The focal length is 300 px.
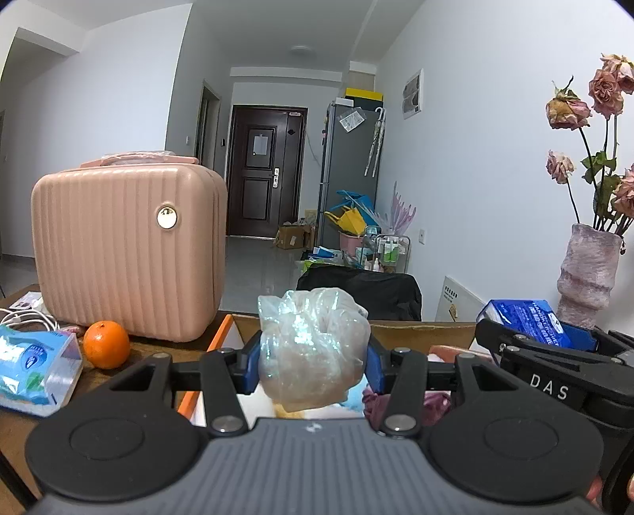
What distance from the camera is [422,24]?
153.3 cm

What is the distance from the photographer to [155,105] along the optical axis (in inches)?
79.88

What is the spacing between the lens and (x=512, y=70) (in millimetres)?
776

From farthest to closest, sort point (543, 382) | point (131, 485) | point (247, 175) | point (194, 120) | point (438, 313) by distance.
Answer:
point (247, 175), point (194, 120), point (438, 313), point (543, 382), point (131, 485)

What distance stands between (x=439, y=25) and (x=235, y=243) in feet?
12.20

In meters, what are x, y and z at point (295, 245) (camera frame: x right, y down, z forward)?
(-0.282, -0.278, 4.163)

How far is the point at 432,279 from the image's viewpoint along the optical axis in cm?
156.7

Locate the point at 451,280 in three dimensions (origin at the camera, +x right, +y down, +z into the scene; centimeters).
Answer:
(66.2, 7.4, 134.2)

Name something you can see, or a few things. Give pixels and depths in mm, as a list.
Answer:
- crumpled plastic bag [313, 349]: 115 mm
- open box [416, 327]: 345 mm

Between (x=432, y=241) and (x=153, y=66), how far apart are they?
269.5cm

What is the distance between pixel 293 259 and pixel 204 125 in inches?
81.50

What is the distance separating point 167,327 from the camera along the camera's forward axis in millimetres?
340

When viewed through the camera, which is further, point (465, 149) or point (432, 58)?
point (432, 58)

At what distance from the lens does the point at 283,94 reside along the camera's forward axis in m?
3.93

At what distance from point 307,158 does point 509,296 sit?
12.831 feet

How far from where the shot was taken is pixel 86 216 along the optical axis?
11.35 inches

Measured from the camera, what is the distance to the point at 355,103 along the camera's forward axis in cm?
264.6

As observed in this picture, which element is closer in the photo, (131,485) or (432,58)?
(131,485)
